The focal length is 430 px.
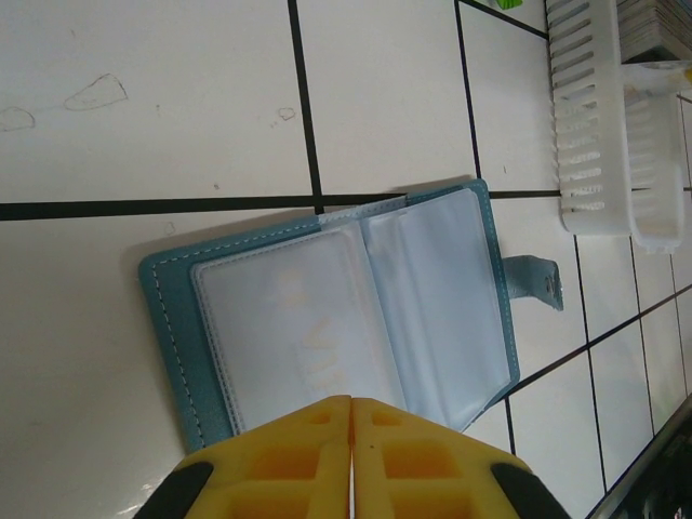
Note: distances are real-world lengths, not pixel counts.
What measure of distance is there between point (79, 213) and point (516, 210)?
0.203 metres

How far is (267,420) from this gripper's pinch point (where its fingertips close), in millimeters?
48

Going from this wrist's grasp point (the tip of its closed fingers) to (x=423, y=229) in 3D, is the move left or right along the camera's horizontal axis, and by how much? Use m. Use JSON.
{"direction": "right", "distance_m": 0.030}

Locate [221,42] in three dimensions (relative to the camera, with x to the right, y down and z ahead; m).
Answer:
(-0.038, -0.068, 0.131)

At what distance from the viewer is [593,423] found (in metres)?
0.273

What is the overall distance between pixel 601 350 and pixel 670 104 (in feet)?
0.565

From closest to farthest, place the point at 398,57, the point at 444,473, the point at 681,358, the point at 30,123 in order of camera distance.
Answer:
the point at 444,473 → the point at 30,123 → the point at 398,57 → the point at 681,358

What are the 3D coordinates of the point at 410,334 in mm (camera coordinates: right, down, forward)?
(27, 29, 172)

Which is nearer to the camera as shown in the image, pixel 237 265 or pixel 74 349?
pixel 74 349

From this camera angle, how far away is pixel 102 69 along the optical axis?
0.359ft

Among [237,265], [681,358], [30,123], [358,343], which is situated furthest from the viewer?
[681,358]

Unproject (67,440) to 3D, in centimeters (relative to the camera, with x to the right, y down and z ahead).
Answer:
(-6.5, 4.2, 10.0)

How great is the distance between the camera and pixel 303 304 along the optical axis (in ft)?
0.468

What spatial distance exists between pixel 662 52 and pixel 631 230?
0.097 metres

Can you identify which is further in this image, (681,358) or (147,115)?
(681,358)

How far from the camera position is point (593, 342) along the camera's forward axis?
11.08 inches

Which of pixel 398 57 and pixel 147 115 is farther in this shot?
pixel 398 57

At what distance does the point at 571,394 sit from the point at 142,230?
0.837 feet

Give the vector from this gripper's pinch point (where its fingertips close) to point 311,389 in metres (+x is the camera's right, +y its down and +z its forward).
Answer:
(-0.012, 0.008, 0.048)

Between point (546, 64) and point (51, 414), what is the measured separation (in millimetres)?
302

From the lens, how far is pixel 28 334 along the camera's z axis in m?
0.097

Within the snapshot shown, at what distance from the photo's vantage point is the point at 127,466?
0.352 feet

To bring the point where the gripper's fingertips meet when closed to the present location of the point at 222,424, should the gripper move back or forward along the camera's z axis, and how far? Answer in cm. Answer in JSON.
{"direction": "forward", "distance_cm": 2.8}

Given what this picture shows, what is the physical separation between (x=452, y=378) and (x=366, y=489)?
0.442 ft

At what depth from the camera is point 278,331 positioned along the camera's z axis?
0.136 meters

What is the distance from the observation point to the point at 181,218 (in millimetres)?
120

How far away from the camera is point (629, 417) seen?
31.2 centimetres
